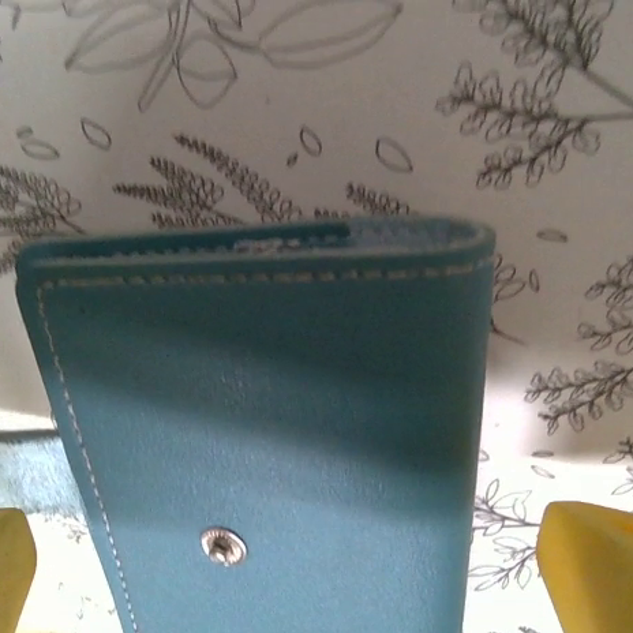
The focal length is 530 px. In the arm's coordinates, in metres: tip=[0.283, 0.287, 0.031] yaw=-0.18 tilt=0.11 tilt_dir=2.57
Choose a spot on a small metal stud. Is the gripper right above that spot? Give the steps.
Small metal stud: at (225, 549)
Spot straight below the gripper: (286, 530)
Offset right in the picture ~ -0.011 m
Offset up in the picture ~ -0.004 m
Picture right, in the arm's axes = (cos(yaw), sin(yaw)) = (cos(-0.18), sin(-0.18)) = (0.984, -0.179)
Picture up, in the arm's axes = (-sin(yaw), cos(yaw)) = (0.179, 0.984)
Move = offset right * picture right + offset up * picture up = -0.011 * (0.984, -0.179) + (-0.004) * (0.179, 0.984) = (-0.012, -0.002) m
Target = tip + move = (0.283, 0.287) + (-0.012, -0.002) = (0.271, 0.285) m
Distance to move = sqrt((-0.012)**2 + (-0.002)**2) = 0.012 m
Lined up (within 0.02 m)? 0.012 < 0.02, so yes
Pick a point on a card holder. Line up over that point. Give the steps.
Card holder: at (265, 389)
Spot straight below the gripper: (286, 530)
Offset right in the picture ~ -0.002 m
Offset up in the picture ~ 0.030 m
Picture right, in the arm's axes = (cos(yaw), sin(yaw)) = (cos(-0.18), sin(-0.18)) = (0.984, -0.179)
Picture up, in the arm's axes = (-sin(yaw), cos(yaw)) = (0.179, 0.984)
Move = offset right * picture right + offset up * picture up = -0.002 * (0.984, -0.179) + 0.030 * (0.179, 0.984) = (0.003, 0.030) m
Target = tip + move = (0.283, 0.287) + (0.003, 0.030) = (0.286, 0.317) m
Distance to move = sqrt(0.003**2 + 0.030**2) = 0.030 m
Lined up to begin with (within 0.02 m)? 0.030 >= 0.02, so no
